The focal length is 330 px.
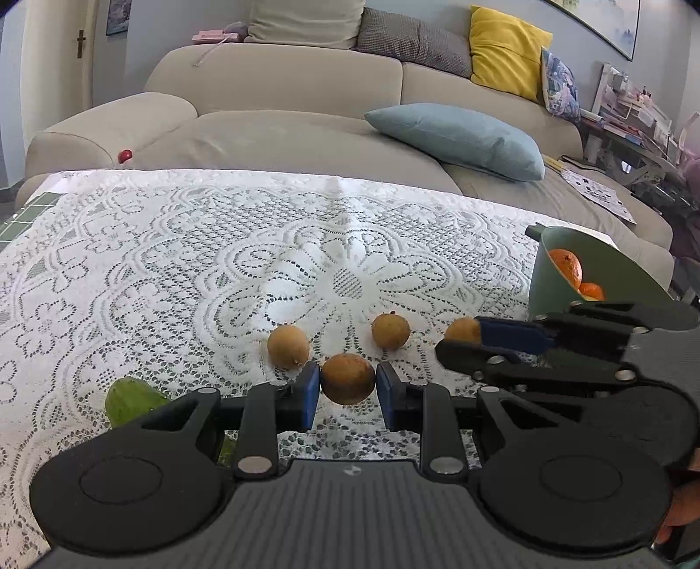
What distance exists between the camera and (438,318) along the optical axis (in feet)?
0.87

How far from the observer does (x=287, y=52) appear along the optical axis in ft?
3.10

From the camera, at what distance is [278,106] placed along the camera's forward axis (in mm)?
1010

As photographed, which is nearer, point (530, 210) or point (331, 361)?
point (331, 361)

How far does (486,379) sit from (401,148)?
676 mm

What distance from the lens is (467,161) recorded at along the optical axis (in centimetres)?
69.8

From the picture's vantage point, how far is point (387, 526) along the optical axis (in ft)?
0.14

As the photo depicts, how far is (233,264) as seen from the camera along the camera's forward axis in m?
0.28

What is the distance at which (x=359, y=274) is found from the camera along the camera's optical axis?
29.5 centimetres

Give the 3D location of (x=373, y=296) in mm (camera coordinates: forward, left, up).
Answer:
(274, -18, -4)

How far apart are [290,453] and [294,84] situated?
1188 mm

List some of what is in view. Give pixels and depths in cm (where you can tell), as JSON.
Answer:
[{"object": "green vegetable", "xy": [131, 400], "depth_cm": 12.7}, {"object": "beige sofa", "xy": [284, 87], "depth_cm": 98.6}, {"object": "small red ball", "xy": [127, 154], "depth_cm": 54.0}, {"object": "white lace tablecloth", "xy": [174, 245]}, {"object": "blue cushion", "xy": [455, 140], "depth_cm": 67.2}]

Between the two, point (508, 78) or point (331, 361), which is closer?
point (331, 361)

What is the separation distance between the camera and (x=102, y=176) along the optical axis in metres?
0.41

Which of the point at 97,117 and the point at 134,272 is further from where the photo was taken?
the point at 97,117

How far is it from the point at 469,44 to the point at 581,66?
73.7cm

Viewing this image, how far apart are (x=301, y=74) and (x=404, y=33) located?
1.478ft

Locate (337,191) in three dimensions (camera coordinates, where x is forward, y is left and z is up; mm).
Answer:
(435, 20, 139)
